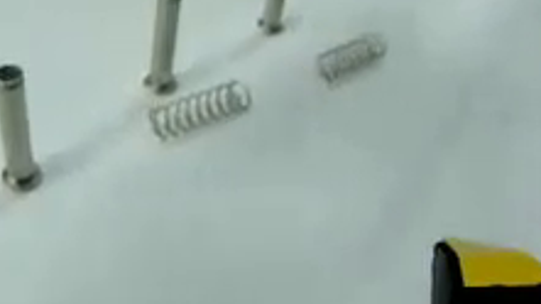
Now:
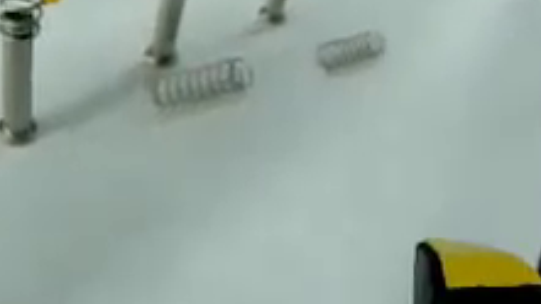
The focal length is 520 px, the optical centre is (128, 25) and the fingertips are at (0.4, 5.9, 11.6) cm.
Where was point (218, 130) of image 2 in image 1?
[221, 156]
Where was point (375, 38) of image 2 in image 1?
[376, 40]
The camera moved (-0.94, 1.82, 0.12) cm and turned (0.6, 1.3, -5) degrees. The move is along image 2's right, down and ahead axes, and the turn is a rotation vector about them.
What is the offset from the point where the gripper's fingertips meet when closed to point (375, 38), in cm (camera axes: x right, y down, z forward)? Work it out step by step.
In image 1: (376, 40)
Lens distortion: too large to triangulate
Depth by eye: about 30.1 cm
Right of the camera: about 15.6 cm
Down from the camera: about 0.8 cm
Offset = (right, down, depth) - fingertips = (15.6, 0.8, 30.1) - (0.4, 5.9, 11.6) = (15.2, -5.1, 18.5) cm
Would the fingertips close on that exact spot? no
